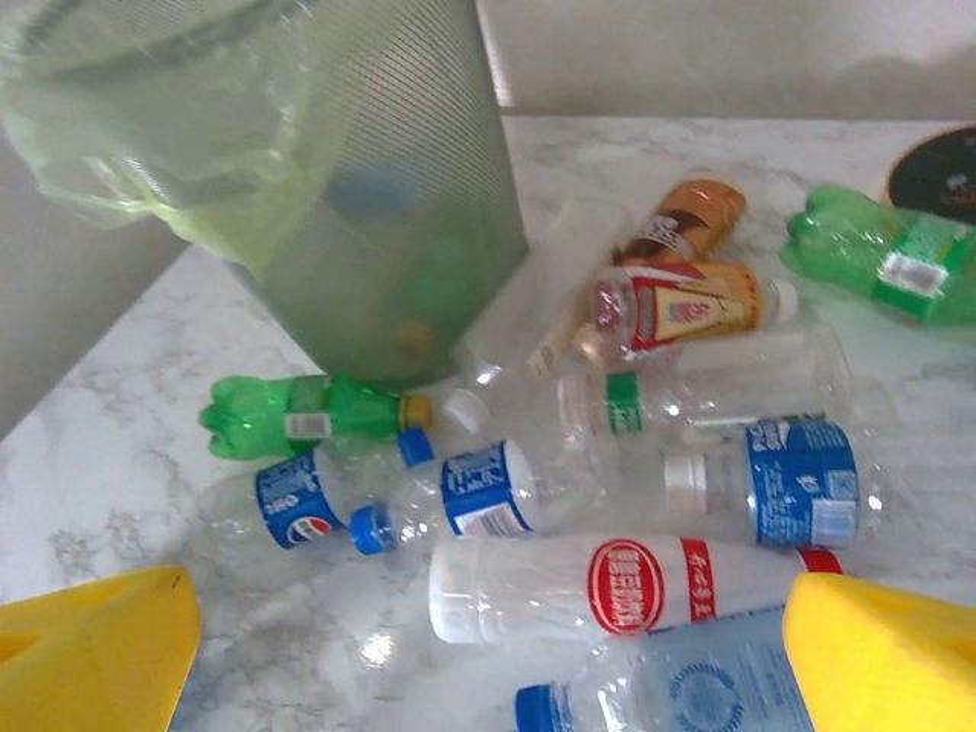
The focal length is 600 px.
In this wrist photo, which way must the green bottle near (260,418) be shifted sideways to sit at the horizontal centre? Answer in JSON.
Answer:
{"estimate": "right"}
Getting the blue cap near (534,705) to the green bottle near (260,418) means moving it which way on screen, right or left? Answer in JSON.
Answer:
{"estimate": "left"}
The white bottle near (590,586) won't move. To reach it, does the green bottle near (260,418) go up or down in the image? Answer in JSON.
Answer:
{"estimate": "down"}
In the image, to move the blue cap near (534,705) to the white bottle near (590,586), is the direction down or up? Answer in JSON.
Answer:
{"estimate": "up"}
Quick one: in the image, is the green bottle near (260,418) right of the white bottle near (590,586) or left of it? Answer in JSON.
Answer:
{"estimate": "left"}
The blue cap near (534,705) is the goal; which way does the green bottle near (260,418) move relative to the camera: farther or closer? Answer in JSON.
Answer:
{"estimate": "closer"}
